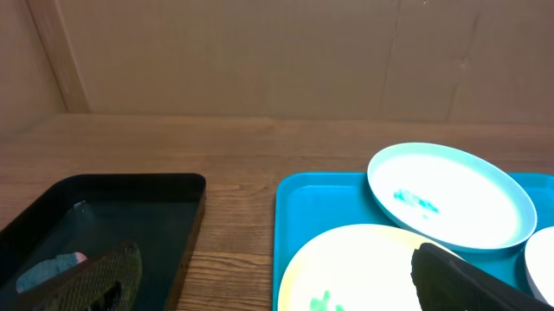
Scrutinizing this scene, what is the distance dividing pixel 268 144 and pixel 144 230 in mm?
252

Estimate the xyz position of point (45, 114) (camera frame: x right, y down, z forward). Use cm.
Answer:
(-51.5, -9.3, 61.6)

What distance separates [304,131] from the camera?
550 mm

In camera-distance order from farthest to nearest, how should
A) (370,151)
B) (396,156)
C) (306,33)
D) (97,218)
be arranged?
(306,33) → (370,151) → (396,156) → (97,218)

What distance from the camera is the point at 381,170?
38.4cm

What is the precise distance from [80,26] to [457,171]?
2.386ft

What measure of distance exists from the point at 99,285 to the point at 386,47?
578 mm

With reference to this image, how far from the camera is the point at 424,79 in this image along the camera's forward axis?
55.7 cm

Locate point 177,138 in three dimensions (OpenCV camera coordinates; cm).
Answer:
(-18.9, -3.4, 52.9)

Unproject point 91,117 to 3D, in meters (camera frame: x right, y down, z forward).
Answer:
(-0.417, -0.086, 0.622)

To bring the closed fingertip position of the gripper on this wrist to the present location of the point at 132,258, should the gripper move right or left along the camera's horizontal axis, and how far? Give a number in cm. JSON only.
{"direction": "left", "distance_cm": 4.6}

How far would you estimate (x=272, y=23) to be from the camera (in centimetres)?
52.7

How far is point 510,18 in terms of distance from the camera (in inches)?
19.39

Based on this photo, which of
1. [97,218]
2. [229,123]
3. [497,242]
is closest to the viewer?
[497,242]

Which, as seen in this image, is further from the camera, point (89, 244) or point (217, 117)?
point (217, 117)

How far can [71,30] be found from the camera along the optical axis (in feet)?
1.846

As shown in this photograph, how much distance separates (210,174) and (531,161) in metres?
0.513

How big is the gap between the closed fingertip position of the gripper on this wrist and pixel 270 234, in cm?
23.4

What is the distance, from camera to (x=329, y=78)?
57.1cm

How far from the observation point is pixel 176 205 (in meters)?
0.362

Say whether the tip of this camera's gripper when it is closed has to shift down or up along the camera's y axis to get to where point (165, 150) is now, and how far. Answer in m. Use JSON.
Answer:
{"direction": "up", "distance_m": 0.044}

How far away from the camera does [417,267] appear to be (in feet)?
0.307

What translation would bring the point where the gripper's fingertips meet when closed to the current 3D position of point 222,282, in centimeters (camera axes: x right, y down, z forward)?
(-5.2, 8.8, 17.5)

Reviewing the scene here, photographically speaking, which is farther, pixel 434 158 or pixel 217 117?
pixel 217 117

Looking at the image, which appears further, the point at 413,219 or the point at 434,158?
the point at 434,158

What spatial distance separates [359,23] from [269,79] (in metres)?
0.199

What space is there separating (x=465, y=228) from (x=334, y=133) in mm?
279
